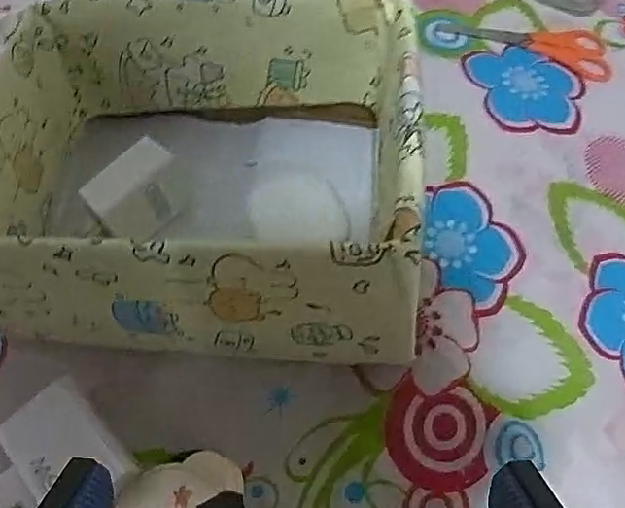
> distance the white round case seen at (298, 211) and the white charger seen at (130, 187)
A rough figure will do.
roughly 3 inches
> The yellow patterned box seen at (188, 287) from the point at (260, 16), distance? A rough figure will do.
roughly 6 inches
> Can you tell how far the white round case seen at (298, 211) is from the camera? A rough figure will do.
roughly 11 inches
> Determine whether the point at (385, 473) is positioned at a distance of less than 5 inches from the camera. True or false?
false
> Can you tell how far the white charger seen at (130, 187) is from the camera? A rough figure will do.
roughly 11 inches
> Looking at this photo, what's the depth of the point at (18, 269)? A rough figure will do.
roughly 8 inches
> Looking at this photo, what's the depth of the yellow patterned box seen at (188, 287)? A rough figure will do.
roughly 8 inches
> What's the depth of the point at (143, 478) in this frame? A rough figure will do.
roughly 9 inches
